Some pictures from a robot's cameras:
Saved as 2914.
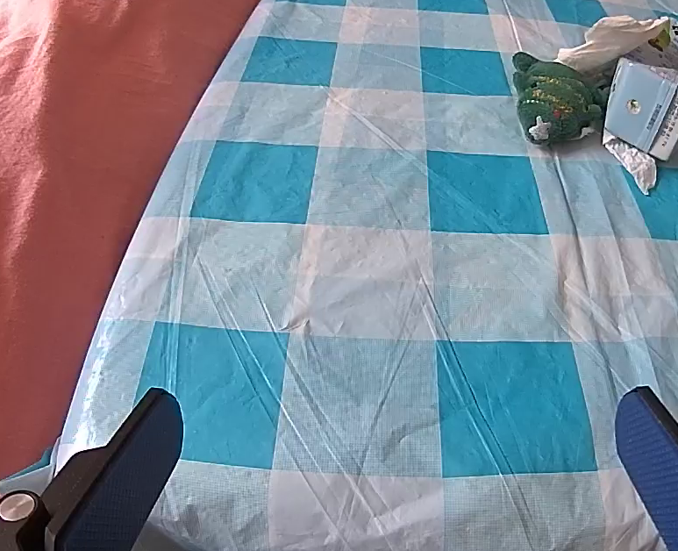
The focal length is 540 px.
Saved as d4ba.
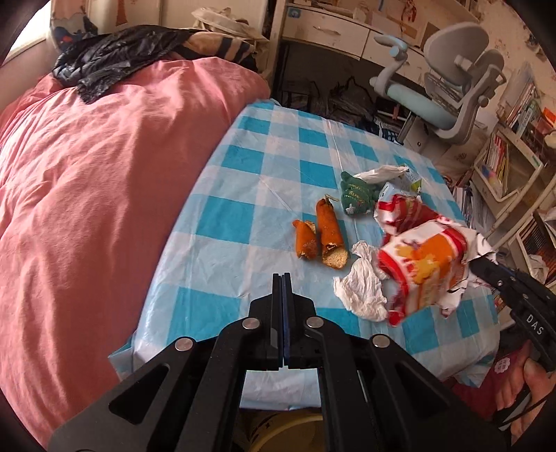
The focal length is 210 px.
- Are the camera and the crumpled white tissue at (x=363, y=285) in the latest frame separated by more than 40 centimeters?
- No
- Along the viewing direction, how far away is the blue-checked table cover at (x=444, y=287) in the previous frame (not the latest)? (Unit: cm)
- The distance between the lens and the blue-checked table cover at (x=444, y=287) in the previous frame (not the latest) is 21.8 centimeters.
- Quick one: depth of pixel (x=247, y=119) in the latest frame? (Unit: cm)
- The camera sees pixel (x=247, y=119) in the latest frame at a depth of 36.9 centimeters.
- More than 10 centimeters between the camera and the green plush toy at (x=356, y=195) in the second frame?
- Yes
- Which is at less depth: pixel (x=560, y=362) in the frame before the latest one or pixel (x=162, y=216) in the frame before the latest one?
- Looking at pixel (x=560, y=362) in the frame before the latest one and pixel (x=162, y=216) in the frame before the latest one, what sits nearer the lens is pixel (x=560, y=362) in the frame before the latest one.
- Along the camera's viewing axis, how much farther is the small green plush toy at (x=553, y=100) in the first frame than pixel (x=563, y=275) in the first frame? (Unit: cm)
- The distance from the camera to the small green plush toy at (x=553, y=100) in the first frame exceeds that to pixel (x=563, y=275) in the first frame by 4.3 centimeters.
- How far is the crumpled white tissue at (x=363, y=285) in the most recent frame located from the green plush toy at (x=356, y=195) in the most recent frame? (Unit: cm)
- Between the crumpled white tissue at (x=363, y=285) in the most recent frame and the green plush toy at (x=356, y=195) in the most recent frame, the distance is 11.7 centimeters.
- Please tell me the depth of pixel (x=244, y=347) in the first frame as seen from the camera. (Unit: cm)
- Pixel (x=244, y=347) in the first frame appears at a camera distance of 20.2 centimeters.
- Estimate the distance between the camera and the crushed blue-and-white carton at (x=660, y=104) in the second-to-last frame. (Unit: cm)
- The estimated depth of the crushed blue-and-white carton at (x=660, y=104) in the second-to-last frame from the camera is 23.3 centimeters.
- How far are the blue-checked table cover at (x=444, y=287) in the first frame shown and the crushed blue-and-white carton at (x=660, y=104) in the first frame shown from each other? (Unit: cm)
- The 3D distance between the blue-checked table cover at (x=444, y=287) in the first frame shown and the crushed blue-and-white carton at (x=660, y=104) in the first frame shown comes to 15.4 centimeters.
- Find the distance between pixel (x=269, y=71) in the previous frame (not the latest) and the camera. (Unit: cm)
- The distance from the camera to pixel (x=269, y=71) in the previous frame (not the latest) is 31.9 centimeters.
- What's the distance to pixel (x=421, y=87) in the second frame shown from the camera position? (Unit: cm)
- Along the camera's viewing axis, pixel (x=421, y=87) in the second frame shown is 79.2 centimeters out.
